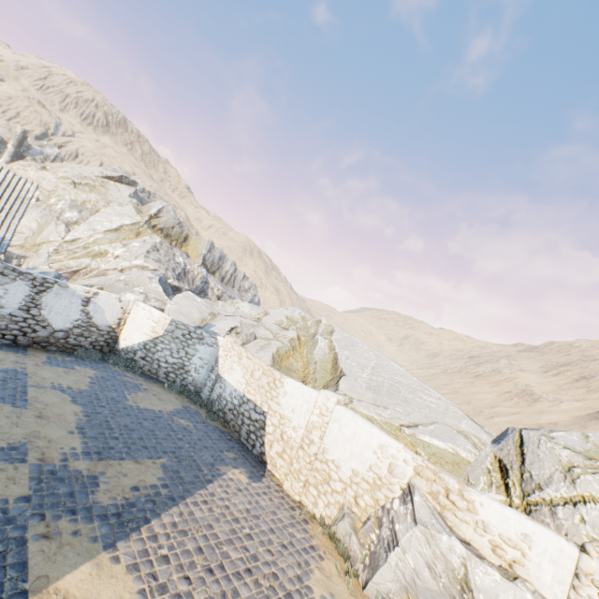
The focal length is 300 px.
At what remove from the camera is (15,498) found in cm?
548

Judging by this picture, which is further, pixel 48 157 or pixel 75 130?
pixel 75 130

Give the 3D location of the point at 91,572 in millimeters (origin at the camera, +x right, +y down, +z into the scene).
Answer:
(-3300, 4323, 4746)

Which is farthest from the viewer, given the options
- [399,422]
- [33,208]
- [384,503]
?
[33,208]

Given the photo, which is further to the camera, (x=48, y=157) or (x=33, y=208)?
(x=48, y=157)

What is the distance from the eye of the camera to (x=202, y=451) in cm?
962

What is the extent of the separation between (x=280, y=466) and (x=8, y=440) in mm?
7128

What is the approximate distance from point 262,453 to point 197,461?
252 cm

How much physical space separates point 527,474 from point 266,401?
26.2 ft

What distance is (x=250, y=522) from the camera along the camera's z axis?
7270 mm

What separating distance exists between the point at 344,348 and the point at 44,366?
13862 mm

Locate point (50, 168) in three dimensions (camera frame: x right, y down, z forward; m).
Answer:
(-30.22, -15.82, 36.28)

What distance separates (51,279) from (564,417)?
2538 inches

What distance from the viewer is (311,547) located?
23.7 feet

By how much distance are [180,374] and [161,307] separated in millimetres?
5278

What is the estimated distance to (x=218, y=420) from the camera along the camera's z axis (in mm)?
12516

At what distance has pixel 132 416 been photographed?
10.0 metres

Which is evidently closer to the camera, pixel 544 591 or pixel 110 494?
pixel 544 591

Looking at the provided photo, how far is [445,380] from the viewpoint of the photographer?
234 ft

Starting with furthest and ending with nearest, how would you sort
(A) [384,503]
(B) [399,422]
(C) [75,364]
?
(C) [75,364] → (B) [399,422] → (A) [384,503]

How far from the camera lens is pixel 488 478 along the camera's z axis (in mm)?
8047

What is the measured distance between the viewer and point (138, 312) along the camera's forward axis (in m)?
15.2

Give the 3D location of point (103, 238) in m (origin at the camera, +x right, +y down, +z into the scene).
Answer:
(-19.79, -6.19, 30.23)
